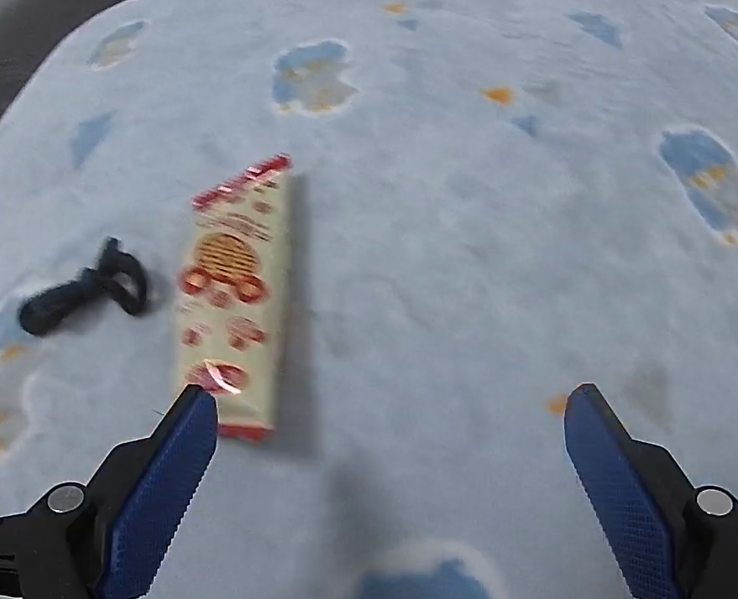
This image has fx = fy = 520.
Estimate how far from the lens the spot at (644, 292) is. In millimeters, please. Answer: The spot at (644, 292) sits about 176 millimeters away.
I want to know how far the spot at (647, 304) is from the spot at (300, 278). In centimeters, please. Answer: Roughly 13.3 centimeters in a straight line.
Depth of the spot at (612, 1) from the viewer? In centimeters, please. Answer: 31.9 centimeters, roughly.
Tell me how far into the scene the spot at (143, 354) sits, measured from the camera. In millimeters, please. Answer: Estimated at 186 millimeters.
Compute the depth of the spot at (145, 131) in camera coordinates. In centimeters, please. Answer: I'd estimate 27.2 centimeters.
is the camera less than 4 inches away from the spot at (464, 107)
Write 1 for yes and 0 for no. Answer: 0
